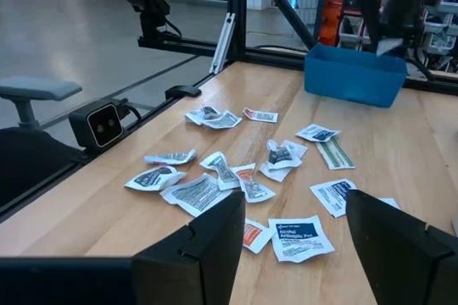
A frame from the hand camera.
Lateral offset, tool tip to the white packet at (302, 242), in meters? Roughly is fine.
Right 0.02 m.
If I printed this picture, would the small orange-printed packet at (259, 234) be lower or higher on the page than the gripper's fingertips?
Lower.
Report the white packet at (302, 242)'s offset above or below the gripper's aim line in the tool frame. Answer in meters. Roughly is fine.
Down 0.10 m.
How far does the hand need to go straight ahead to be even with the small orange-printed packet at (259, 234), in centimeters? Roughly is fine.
11 cm.
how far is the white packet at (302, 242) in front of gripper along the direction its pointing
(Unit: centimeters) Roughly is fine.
10 cm.
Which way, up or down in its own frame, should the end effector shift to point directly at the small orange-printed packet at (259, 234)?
Down.
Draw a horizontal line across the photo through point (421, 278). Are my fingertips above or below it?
Above.
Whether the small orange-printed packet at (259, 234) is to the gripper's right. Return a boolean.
False
